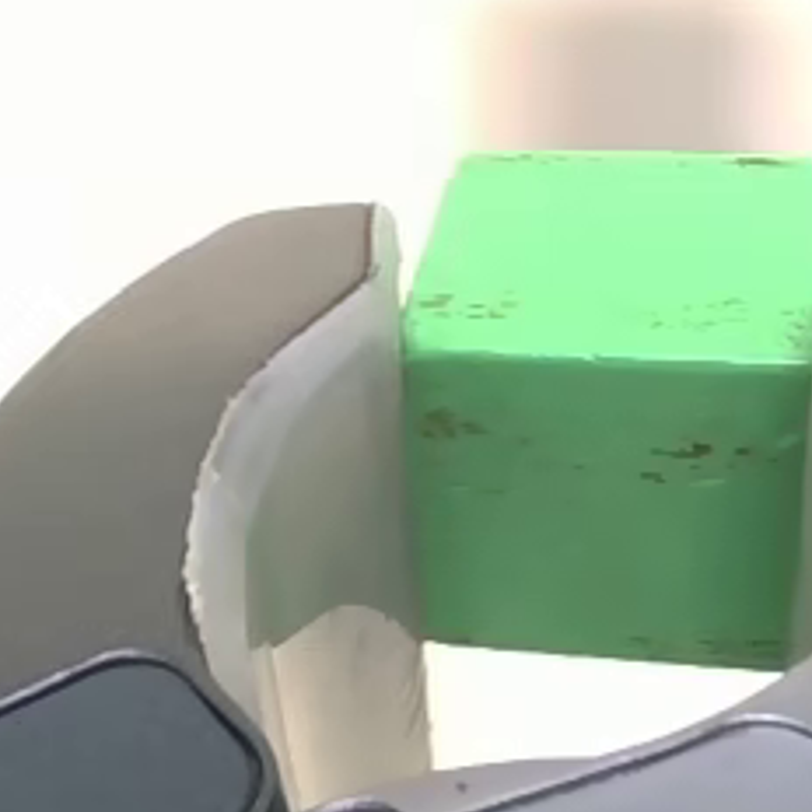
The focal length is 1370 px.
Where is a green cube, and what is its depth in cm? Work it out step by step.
Pixel: (614, 491)
Opposite edges: (591, 657), (631, 151)
Apparent size = sqrt((631 - 591)^2 + (657 - 151)^2) = 508 px
Actual size: about 4.6 cm
Depth = focal length * actual size / apparent size = 1370 * 4.6 / 508 = 12.4 cm
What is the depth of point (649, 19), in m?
0.230
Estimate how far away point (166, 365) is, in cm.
9.4
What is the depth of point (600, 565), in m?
0.117
